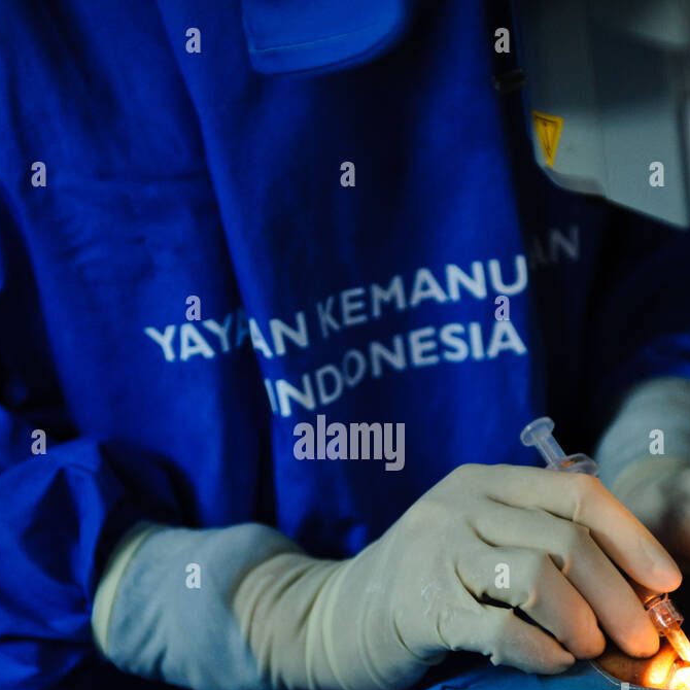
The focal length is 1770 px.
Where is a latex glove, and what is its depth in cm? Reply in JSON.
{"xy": [392, 593], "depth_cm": 75.6}
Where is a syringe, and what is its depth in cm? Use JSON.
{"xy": [588, 468], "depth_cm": 76.6}
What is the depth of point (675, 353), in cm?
91.6
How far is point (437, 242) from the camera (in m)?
0.820
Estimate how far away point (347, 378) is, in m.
0.824
